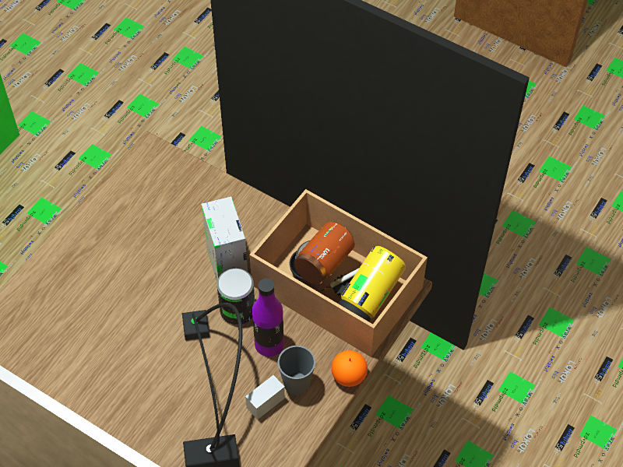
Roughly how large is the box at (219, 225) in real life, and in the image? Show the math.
Real span ≈ 14.4 cm
Opposite edges: (212, 201), (233, 268)
Apparent span = √((233 − 212)² + (268 − 201)²) = 70 px
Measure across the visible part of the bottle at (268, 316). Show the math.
Real span ≈ 5.9 cm
Opposite edges: (252, 317), (283, 316)
Apparent span = √((283 − 252)² + (317 − 316)²) = 31 px
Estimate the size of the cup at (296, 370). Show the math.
Real span ≈ 9.9 cm
Opposite edges: (296, 345), (296, 395)
Apparent span = 395 − 345 = 50 px
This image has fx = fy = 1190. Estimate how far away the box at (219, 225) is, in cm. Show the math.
Depth = focal length × real span ÷ apparent span = 1190 × 14.4 ÷ 70 = 244.8 cm
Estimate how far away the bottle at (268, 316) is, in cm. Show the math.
Depth = focal length × real span ÷ apparent span = 1190 × 5.9 ÷ 31 = 226.5 cm
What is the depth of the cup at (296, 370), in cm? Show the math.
Depth = focal length × real span ÷ apparent span = 1190 × 9.9 ÷ 50 = 235.6 cm
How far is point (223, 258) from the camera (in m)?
2.416
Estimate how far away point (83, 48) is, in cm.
389.5
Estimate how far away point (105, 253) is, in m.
2.566
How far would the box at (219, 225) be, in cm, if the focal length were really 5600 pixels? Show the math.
Depth = focal length × real span ÷ apparent span = 5600 × 14.4 ÷ 70 = 1152.0 cm
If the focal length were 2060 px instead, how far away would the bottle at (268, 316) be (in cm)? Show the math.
Depth = focal length × real span ÷ apparent span = 2060 × 5.9 ÷ 31 = 392.1 cm
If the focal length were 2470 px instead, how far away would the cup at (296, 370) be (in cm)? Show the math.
Depth = focal length × real span ÷ apparent span = 2470 × 9.9 ÷ 50 = 489.1 cm
